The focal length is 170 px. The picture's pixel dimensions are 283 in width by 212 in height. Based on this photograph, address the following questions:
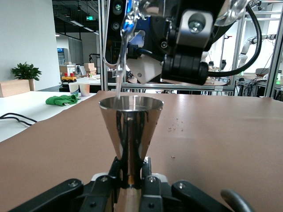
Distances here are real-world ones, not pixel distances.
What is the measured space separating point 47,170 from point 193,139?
15.19 inches

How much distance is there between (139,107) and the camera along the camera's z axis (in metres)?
0.141

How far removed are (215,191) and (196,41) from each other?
27.9cm

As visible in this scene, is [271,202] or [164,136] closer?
[271,202]

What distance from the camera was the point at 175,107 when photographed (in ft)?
2.896

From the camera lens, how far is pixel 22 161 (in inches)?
15.17

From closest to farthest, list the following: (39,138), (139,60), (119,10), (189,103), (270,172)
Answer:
(119,10) < (139,60) < (270,172) < (39,138) < (189,103)

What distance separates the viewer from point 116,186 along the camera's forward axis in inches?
5.06

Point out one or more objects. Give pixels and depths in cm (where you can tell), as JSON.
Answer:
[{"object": "steel cup", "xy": [131, 126], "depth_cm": 11.0}, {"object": "thin clear stream", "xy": [119, 66]}]

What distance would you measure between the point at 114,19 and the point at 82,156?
323mm

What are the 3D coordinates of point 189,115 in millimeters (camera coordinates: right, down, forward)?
(202, 33, 749)

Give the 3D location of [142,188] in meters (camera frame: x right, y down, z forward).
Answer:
(0.000, 0.053, 0.114)

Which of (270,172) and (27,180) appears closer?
(27,180)

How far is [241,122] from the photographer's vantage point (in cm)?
66.1

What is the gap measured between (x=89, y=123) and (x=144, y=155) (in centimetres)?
53.8

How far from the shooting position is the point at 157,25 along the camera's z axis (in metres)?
0.197

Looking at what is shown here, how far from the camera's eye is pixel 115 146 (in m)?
0.123

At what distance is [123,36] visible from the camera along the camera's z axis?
17.1 cm
